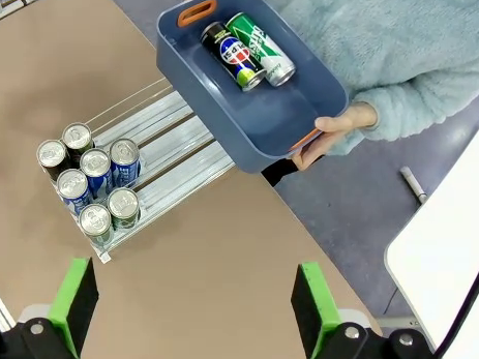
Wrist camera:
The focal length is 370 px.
Measured in 3D, the distance from the black can at (229, 50) to the green can at (279, 68) is 4 in.
Measured across, the black can at (229, 50) comes to 2 in.
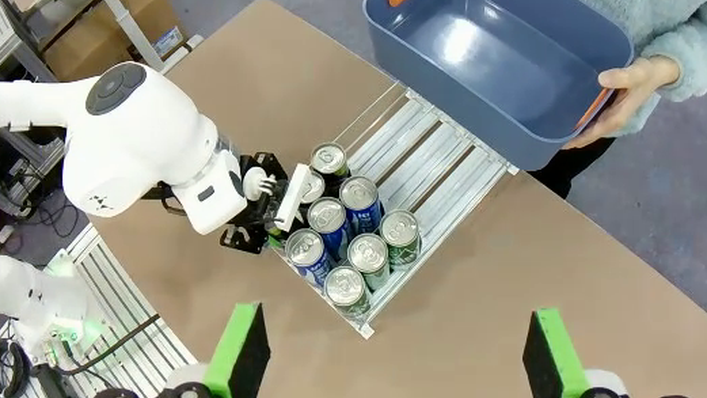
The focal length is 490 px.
Measured in 3D, the distance from the blue plastic tub at (472, 30) to the green can at (399, 227) is 12 in.
